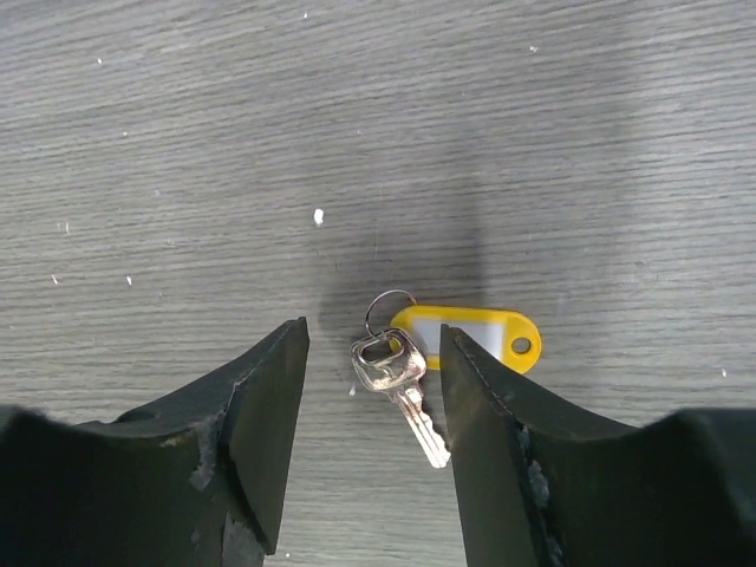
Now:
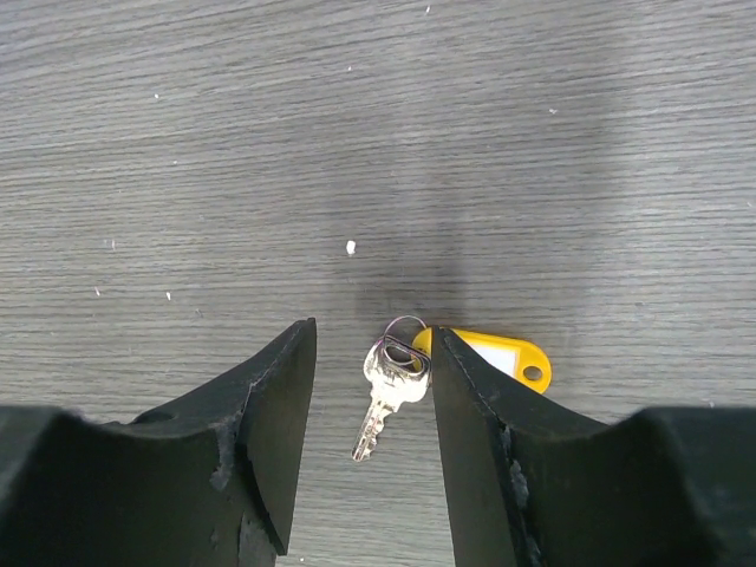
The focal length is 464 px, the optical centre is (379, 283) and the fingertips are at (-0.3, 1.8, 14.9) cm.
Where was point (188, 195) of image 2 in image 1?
[141, 169]
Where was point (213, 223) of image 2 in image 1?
[170, 199]
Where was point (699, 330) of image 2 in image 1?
[708, 288]
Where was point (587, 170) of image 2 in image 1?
[575, 114]
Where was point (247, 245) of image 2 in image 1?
[208, 220]
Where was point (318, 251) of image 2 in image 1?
[284, 222]
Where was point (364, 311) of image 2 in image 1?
[337, 286]
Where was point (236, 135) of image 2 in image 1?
[188, 99]
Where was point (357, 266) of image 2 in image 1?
[327, 237]
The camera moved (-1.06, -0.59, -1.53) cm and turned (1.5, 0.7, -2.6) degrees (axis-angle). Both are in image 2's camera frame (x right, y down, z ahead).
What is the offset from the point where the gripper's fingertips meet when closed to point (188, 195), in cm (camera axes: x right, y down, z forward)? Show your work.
Same point in image 1: (141, 169)
Lens distortion: small
With the camera's turn undone = (141, 169) rotated by (-1.5, -0.7, 2.6) degrees = (141, 170)
Shift in x = 141 - 188 = -47 px
Pixels from centre = 141 - 379 = -238 px
Depth = (focal length * move right - pixels from centre * move ahead) / shift = (464 * (-1.06) - (-238) * (-1.53)) / (-47) = (-491.84 - 364.14) / (-47) = -855.98 / (-47) = 18.2 cm
Right of the camera = (x - centre x) * depth / focal length = (188 - 379) * 18.2 / 464 = -7.5 cm
Down from the camera = (y - centre y) * depth / focal length = (195 - 283) * 18.2 / 464 = -3.5 cm
From the fingertips = (right, down, depth) - fingertips = (-7.5, -3.5, 18.2) - (-0.3, 1.8, 14.9) = (-7.2, -5.3, 3.3) cm
Between the fingers? no
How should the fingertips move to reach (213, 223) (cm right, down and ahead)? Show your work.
Same point in image 1: (170, 199)
Lens distortion: small
With the camera's turn undone = (170, 199) rotated by (-1.5, -0.7, 2.6) degrees = (168, 202)
Shift in x = 168 - 213 = -45 px
Pixels from centre = 168 - 379 = -211 px
Depth = (focal length * move right - pixels from centre * move ahead) / shift = (464 * (-1.06) - (-211) * (-1.53)) / (-45) = (-491.84 - 322.83) / (-45) = -814.67 / (-45) = 18.1 cm
Right of the camera = (x - centre x) * depth / focal length = (213 - 379) * 18.1 / 464 = -6.5 cm
Down from the camera = (y - centre y) * depth / focal length = (223 - 283) * 18.1 / 464 = -2.3 cm
From the fingertips = (right, down, depth) - fingertips = (-6.5, -2.3, 18.1) - (-0.3, 1.8, 14.9) = (-6.2, -4.1, 3.2) cm
Between the fingers? no
